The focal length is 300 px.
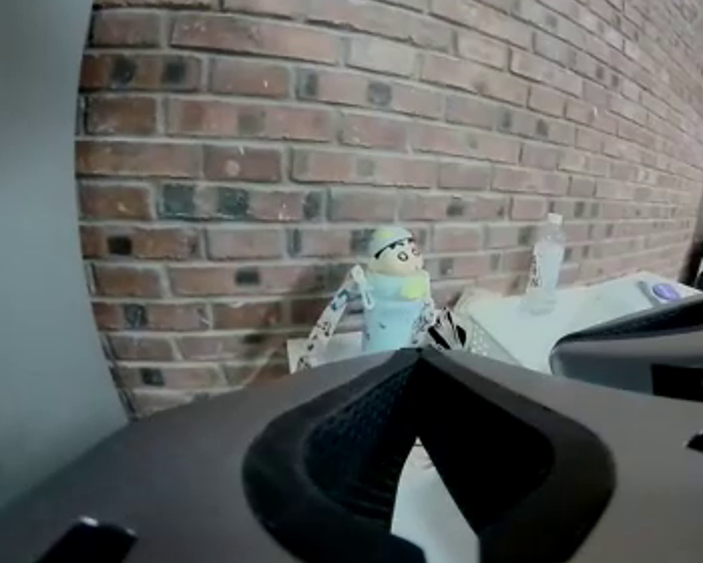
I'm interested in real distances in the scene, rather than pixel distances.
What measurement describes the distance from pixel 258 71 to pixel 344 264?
0.318m

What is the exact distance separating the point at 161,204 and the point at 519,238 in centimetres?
64.7

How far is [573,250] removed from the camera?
64.4 centimetres

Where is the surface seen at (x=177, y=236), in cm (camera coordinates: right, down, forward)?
(-25.1, -5.5, 42.1)

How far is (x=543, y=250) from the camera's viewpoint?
548mm

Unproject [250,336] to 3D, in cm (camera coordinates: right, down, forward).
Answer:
(-16.6, 9.3, 51.4)

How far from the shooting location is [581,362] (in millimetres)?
115

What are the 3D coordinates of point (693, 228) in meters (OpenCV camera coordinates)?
(1.605, -0.143, 0.884)

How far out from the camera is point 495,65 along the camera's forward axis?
40.5cm

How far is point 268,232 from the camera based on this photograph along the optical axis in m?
0.450

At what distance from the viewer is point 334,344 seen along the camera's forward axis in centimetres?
52.1

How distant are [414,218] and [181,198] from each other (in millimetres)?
359

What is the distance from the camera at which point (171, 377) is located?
0.512 meters

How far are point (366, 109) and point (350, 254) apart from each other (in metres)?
0.230

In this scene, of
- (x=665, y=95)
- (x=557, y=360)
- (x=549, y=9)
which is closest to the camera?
(x=557, y=360)

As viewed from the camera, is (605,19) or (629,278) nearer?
(605,19)

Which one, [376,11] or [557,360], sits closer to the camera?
[557,360]

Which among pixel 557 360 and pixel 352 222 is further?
pixel 352 222

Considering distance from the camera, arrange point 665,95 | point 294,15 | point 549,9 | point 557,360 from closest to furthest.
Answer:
point 557,360
point 294,15
point 549,9
point 665,95

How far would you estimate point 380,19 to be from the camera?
34.2 cm

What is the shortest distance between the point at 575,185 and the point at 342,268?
571mm

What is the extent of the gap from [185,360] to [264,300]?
0.175 m

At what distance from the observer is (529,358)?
406 millimetres
